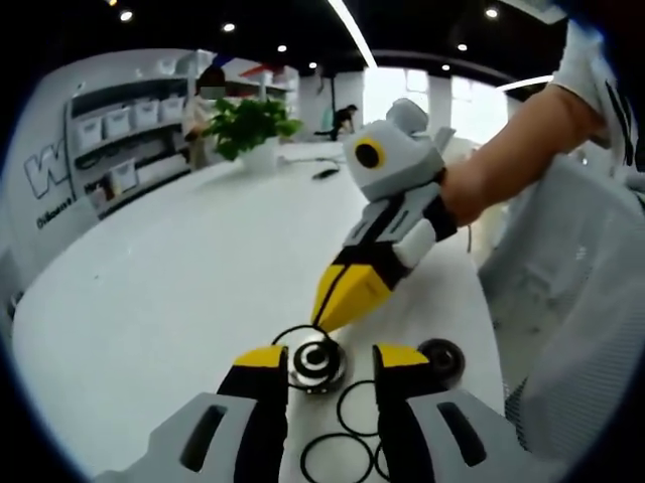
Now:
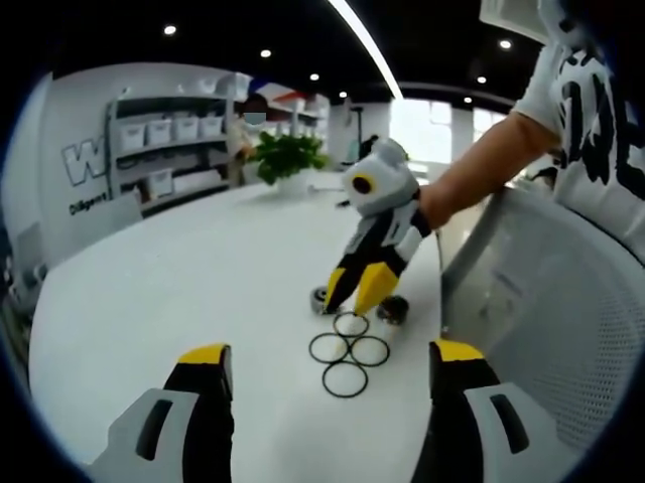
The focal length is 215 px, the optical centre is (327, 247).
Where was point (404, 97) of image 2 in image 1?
[378, 65]
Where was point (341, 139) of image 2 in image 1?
[312, 109]
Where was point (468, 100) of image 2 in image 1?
[446, 67]
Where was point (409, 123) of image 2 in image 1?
[384, 91]
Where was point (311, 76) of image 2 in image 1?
[279, 48]
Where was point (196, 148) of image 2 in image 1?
[158, 133]
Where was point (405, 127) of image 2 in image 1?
[380, 95]
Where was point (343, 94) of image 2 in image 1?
[313, 64]
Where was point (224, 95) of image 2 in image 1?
[185, 74]
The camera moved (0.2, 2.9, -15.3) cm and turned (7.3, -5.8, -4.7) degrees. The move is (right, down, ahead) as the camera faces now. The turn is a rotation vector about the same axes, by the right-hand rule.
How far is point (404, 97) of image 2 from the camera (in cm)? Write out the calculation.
Match in image 1: (378, 65)
Lens distortion: too large to triangulate
Depth: about 391.7 cm
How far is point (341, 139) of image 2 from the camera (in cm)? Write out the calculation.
Match in image 1: (312, 109)
Lens distortion: too large to triangulate
Depth: about 455.0 cm
